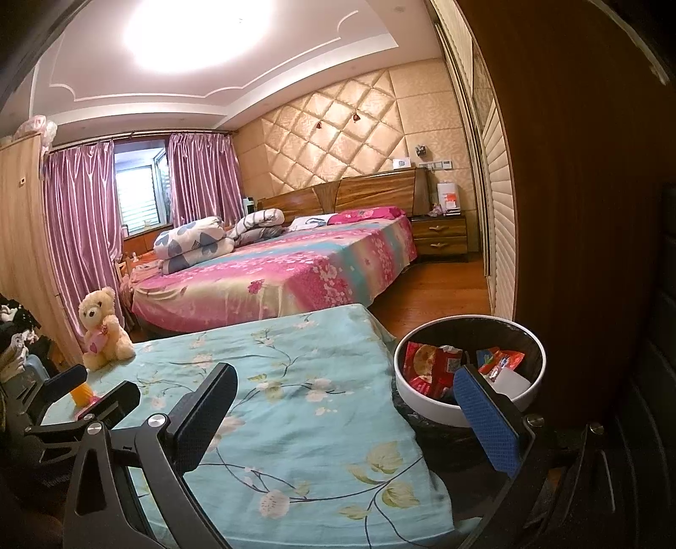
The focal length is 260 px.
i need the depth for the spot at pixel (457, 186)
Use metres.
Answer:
About 2.04 m.
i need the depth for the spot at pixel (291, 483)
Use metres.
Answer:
About 0.19 m.
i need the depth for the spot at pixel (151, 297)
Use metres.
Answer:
About 1.24 m.
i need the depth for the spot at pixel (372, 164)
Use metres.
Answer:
About 2.28 m.
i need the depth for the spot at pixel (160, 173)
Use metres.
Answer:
About 2.30 m.
